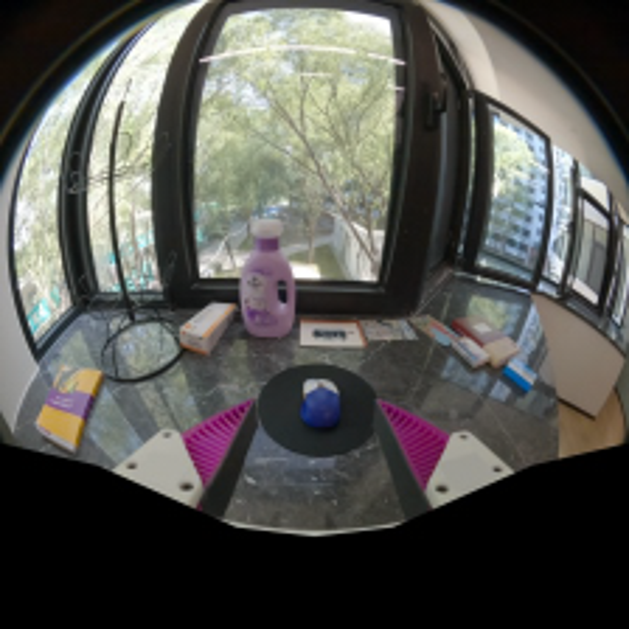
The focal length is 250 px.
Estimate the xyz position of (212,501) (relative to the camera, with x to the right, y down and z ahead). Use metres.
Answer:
(-0.039, 0.070, 0.065)

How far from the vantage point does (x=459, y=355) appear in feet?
1.833

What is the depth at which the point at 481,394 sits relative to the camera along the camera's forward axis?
43.0cm

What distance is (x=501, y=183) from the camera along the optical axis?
2.900 ft

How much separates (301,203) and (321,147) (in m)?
0.163

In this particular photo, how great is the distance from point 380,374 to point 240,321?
15.16 inches

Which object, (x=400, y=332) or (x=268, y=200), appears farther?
(x=400, y=332)

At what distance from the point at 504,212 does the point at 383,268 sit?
1014mm

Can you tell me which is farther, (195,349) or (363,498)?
(195,349)

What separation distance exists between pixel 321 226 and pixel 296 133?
0.267m

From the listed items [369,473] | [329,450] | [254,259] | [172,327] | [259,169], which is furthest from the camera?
[172,327]

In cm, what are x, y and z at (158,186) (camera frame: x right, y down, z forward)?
(-39.4, -32.0, 46.1)

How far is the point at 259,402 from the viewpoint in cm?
40.9

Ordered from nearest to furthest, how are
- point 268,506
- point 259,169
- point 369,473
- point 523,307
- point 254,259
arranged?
1. point 268,506
2. point 369,473
3. point 254,259
4. point 259,169
5. point 523,307

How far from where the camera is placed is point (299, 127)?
0.487 m

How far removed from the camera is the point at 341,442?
348 mm

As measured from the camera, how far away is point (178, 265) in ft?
1.919

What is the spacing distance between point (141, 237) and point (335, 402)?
69.5 centimetres

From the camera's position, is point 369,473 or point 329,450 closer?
point 369,473

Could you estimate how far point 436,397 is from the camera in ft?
1.424

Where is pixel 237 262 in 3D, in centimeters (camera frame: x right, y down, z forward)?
(-21.9, -14.5, 66.2)

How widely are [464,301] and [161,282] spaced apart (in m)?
1.089

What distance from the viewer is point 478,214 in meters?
1.005
